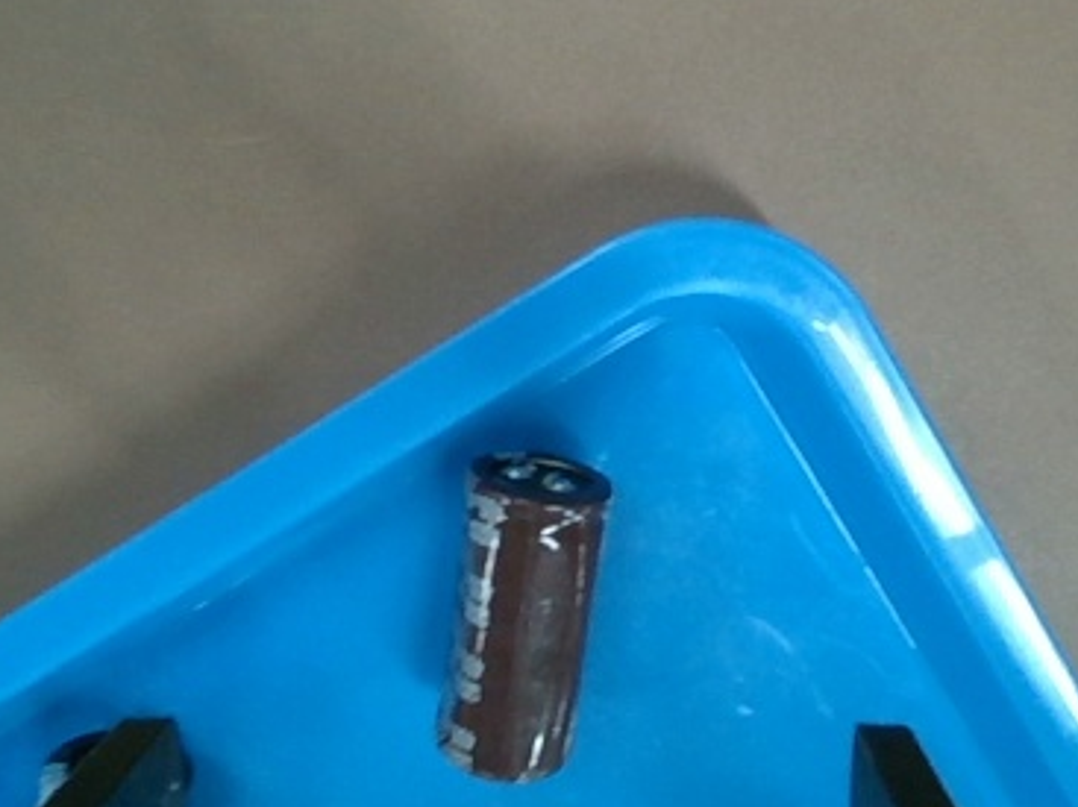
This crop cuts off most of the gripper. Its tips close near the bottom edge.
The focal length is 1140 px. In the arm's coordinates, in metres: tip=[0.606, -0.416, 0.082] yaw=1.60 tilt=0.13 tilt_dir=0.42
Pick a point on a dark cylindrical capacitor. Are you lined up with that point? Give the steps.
Dark cylindrical capacitor: pixel (536, 506)
Going straight down, the gripper lands at: (520, 622)
Gap right in the picture ≈ 0.004 m
Gap up in the picture ≈ 0.023 m
Picture right, in the arm's axes = (cos(yaw), sin(yaw)) = (cos(1.60), sin(1.60)) = (-0.029, 1.000)
Picture up, in the arm's axes = (-sin(yaw), cos(yaw)) = (-1.000, -0.029)
Move = gap right · picture right + gap up · picture up = 0.004 · (-0.029, 1.000) + 0.023 · (-1.000, -0.029) = (-0.023, 0.003) m
Goal = tip + move = (0.606, -0.416) + (-0.023, 0.003) = (0.583, -0.413) m
Distance to move = √((-0.023)² + 0.003²) = 0.023 m
Lined up (within 0.02 m)? 0.023 ≥ 0.02, so no
